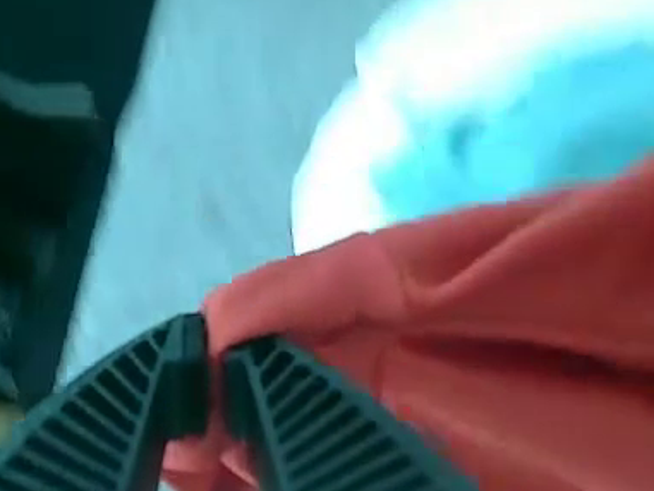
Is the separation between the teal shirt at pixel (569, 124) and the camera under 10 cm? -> no
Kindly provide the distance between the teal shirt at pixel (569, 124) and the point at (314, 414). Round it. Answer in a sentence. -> Between the teal shirt at pixel (569, 124) and the point at (314, 414), the distance is 21 cm.
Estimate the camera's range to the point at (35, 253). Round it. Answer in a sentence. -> Seen from the camera, the point at (35, 253) lies at a depth of 173 cm.
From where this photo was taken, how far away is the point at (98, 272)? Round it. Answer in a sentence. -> The range from the camera to the point at (98, 272) is 52 cm.
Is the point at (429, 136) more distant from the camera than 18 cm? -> yes
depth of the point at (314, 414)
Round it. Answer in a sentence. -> The z-distance from the camera to the point at (314, 414) is 11 cm.
